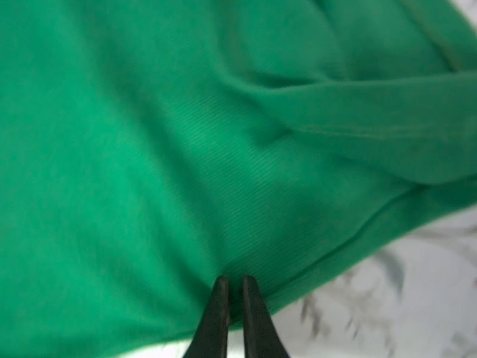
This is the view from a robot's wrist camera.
Before approaching the fabric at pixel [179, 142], the arm must first move 2.5 cm to the left and 5.8 cm up.
The remaining forward travel before the fingers are even with the fabric is 2.7 cm.
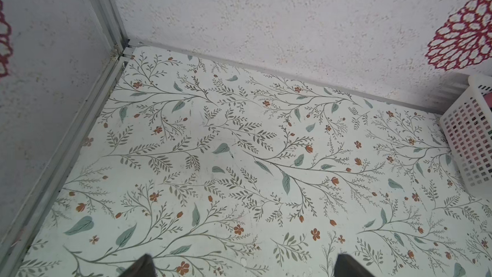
The remaining forward travel before the fingers are even with the fabric at pixel [242, 173] is 22.9 cm.
